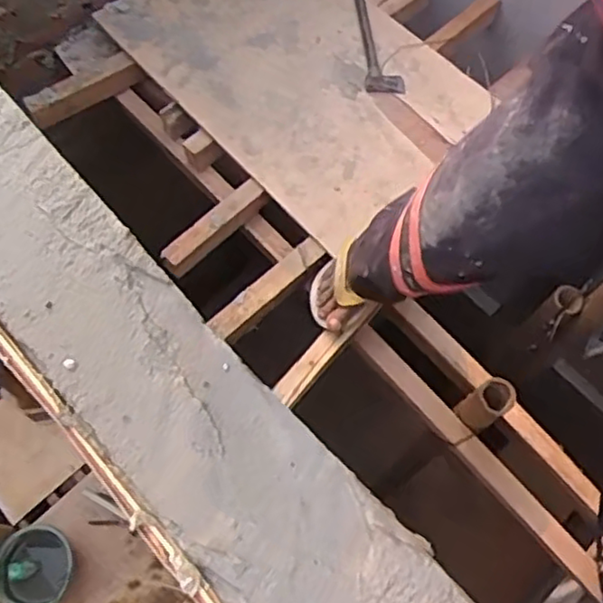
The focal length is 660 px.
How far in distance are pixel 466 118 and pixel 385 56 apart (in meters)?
0.20

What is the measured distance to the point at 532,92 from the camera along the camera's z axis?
53.3 cm

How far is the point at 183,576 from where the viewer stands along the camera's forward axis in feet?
1.10

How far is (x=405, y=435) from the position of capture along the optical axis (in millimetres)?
1653

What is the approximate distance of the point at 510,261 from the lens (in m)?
0.63

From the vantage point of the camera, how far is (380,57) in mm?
1274

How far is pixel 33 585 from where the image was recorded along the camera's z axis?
2265 millimetres

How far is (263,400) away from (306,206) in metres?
0.79

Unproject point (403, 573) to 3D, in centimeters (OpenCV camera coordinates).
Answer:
(5.1, 13.6, 34.0)

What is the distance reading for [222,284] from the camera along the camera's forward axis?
3.825 feet

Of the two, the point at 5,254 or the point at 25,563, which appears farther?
the point at 25,563

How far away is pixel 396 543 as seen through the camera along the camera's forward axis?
0.34 metres

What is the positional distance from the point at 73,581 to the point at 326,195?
1949 millimetres

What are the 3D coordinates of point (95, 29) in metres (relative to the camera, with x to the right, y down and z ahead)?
(-0.428, -0.565, 1.320)

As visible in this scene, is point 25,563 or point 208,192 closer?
point 208,192

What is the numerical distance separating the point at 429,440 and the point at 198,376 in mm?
1378

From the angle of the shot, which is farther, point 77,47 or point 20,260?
point 77,47

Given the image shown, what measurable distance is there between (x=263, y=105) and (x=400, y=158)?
0.28 metres

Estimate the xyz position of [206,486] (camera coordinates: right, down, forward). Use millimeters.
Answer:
(-51, 98, 354)

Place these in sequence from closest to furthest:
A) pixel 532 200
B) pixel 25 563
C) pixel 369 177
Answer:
pixel 532 200
pixel 369 177
pixel 25 563

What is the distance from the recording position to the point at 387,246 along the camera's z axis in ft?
2.23

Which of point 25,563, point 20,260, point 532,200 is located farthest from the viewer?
point 25,563

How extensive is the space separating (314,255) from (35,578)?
181.4cm
